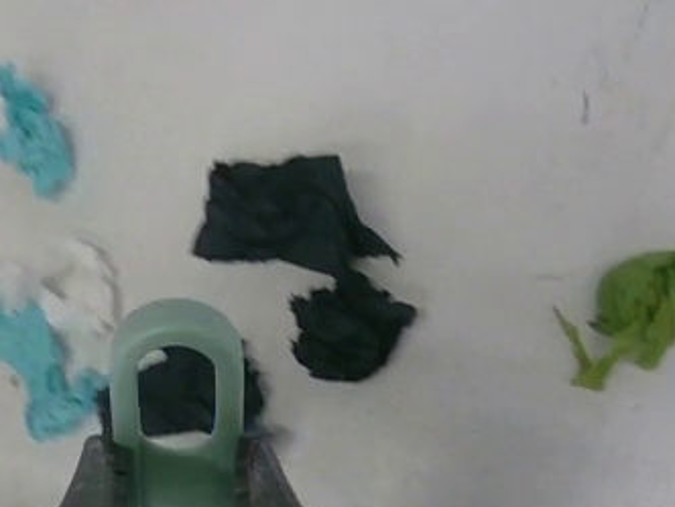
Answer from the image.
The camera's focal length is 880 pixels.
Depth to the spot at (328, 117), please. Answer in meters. That's 0.396m.
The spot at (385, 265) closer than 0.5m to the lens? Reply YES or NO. YES
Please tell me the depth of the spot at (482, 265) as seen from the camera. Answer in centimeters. I'd say 36.5cm.
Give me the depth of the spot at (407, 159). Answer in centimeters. That's 38.2cm.
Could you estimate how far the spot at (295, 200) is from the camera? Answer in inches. 14.6in.
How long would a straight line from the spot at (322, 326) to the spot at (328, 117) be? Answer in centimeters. ~9.7cm
